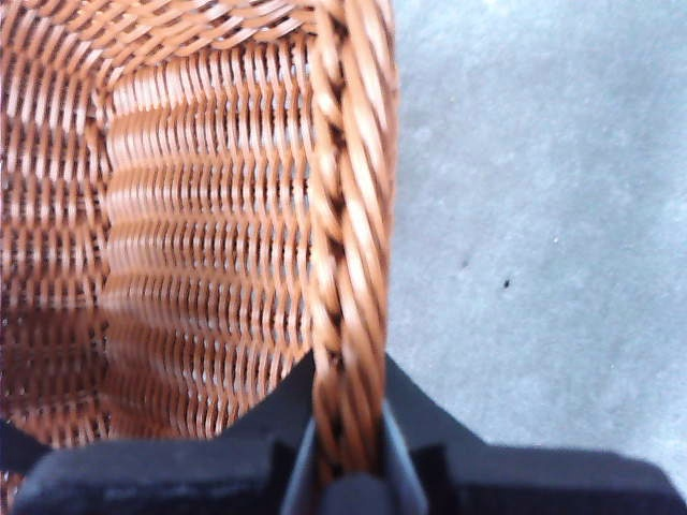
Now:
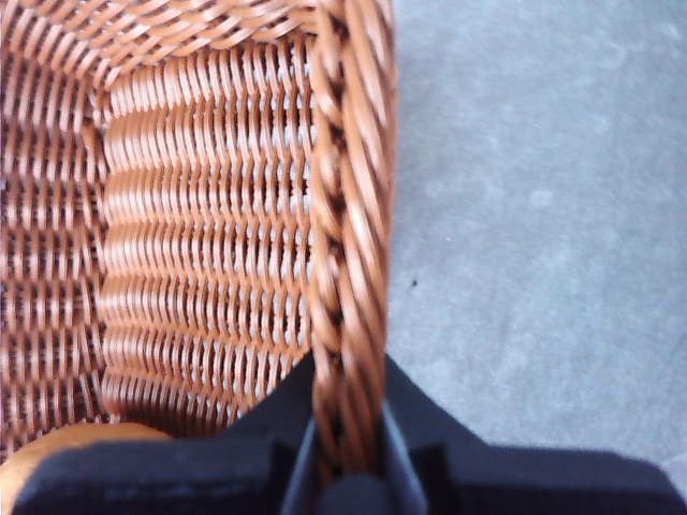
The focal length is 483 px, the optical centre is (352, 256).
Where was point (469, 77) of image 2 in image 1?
[600, 59]
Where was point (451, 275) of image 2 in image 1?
[554, 281]
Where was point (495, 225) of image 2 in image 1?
[616, 233]
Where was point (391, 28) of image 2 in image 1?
moved
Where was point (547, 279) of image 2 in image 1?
[673, 303]
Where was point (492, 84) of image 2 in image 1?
[628, 72]
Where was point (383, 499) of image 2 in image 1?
on the gripper
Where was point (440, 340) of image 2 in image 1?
[533, 353]
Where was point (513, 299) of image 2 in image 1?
[629, 320]
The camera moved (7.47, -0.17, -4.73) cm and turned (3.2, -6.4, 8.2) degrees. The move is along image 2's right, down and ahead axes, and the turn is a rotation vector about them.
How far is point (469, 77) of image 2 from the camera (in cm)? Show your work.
Same point in image 1: (600, 59)
Lens distortion: small
Without the rotation = (600, 59) rotated by (-3.2, 6.4, -8.2) degrees = (634, 40)
Parallax in x = 634 − 469 = 165 px
Pixels from centre = 634 − 352 = 282 px
Depth = (focal length × move right − pixels from centre × move ahead) ÷ parallax = (483 × 7.47 − 282 × (-4.73)) ÷ 165 = (3608.01 − (-1333.86)) ÷ 165 = 4941.87 ÷ 165 = 30.0 cm
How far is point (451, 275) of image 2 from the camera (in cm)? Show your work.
Same point in image 1: (554, 281)
Lens distortion: small
Without the rotation = (554, 281) rotated by (-3.2, 6.4, -8.2) degrees = (625, 275)
Parallax in x = 625 − 451 = 174 px
Pixels from centre = 625 − 352 = 273 px
Depth = (focal length × move right − pixels from centre × move ahead) ÷ parallax = (483 × 7.47 − 273 × (-4.73)) ÷ 174 = (3608.01 − (-1291.29)) ÷ 174 = 4899.3 ÷ 174 = 28.2 cm
